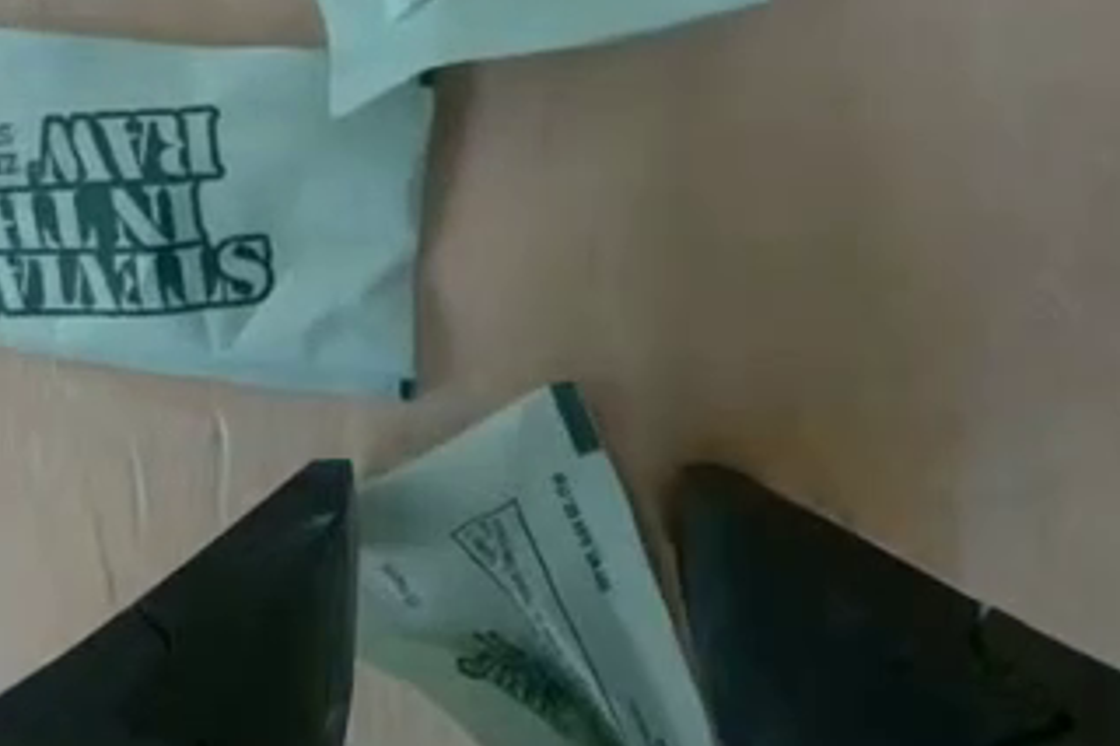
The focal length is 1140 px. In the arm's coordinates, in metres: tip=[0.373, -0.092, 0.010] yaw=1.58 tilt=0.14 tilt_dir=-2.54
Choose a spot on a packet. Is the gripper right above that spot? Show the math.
Packet: at (523, 516)
Where the gripper would land: (524, 514)
Offset right in the picture ≈ 0.000 m
Offset up in the picture ≈ 0.000 m
Picture right, in the arm's axes = (cos(yaw), sin(yaw)) = (cos(1.58), sin(1.58)) = (-0.009, 1.000)
Picture up, in the arm's axes = (-sin(yaw), cos(yaw)) = (-1.000, -0.009)
Move = offset right · picture right + offset up · picture up = 0.000 · (-0.009, 1.000) + 0.000 · (-1.000, -0.009) = (0.000, 0.000) m
New position = tip + move = (0.373, -0.092) + (0.000, 0.000) = (0.373, -0.092) m
Length of the move = √(0.000² + 0.000²) = 0.000 m
Lined up (within 0.02 m)? 0.000 < 0.02, so yes
